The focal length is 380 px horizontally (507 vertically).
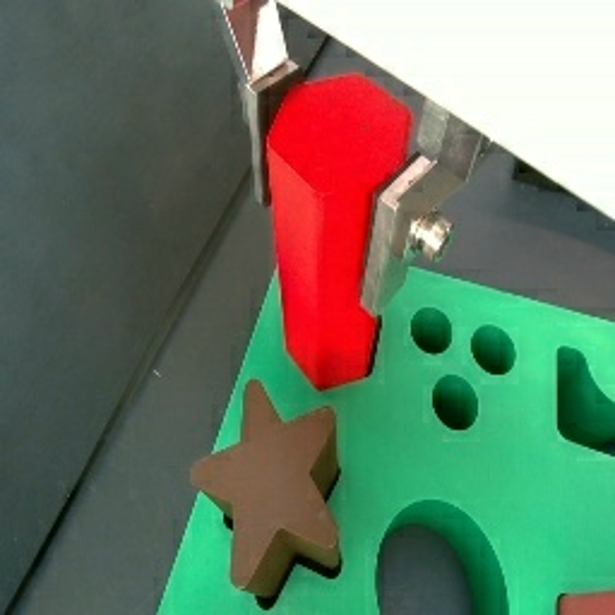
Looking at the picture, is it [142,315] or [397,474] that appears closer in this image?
[397,474]

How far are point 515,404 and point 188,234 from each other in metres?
0.235

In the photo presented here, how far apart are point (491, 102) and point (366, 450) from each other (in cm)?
13.5

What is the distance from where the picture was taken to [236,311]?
0.281 metres

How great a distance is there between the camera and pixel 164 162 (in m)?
0.284

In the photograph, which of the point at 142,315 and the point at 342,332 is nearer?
the point at 342,332

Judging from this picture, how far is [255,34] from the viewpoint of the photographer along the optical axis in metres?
0.124

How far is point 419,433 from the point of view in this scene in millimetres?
181

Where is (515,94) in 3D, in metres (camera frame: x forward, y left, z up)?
(0.069, -0.040, 0.030)

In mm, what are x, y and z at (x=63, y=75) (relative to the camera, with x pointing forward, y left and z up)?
(245, 156, 116)

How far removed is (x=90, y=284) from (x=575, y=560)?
283 mm

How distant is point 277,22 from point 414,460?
14.9cm

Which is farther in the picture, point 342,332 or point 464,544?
point 464,544

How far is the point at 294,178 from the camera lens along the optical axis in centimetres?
11.7

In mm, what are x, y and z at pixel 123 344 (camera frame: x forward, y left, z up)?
(257, 121, -18)

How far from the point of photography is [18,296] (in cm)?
22.1

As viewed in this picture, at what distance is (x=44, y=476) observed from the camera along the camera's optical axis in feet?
0.734

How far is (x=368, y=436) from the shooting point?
7.22 inches

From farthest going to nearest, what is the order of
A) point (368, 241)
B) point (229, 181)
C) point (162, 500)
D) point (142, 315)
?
1. point (229, 181)
2. point (142, 315)
3. point (162, 500)
4. point (368, 241)

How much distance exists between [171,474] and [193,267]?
118mm

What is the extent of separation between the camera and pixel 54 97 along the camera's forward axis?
24.1 cm

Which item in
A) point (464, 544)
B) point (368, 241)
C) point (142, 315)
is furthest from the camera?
point (142, 315)

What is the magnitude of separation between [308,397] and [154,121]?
200 millimetres
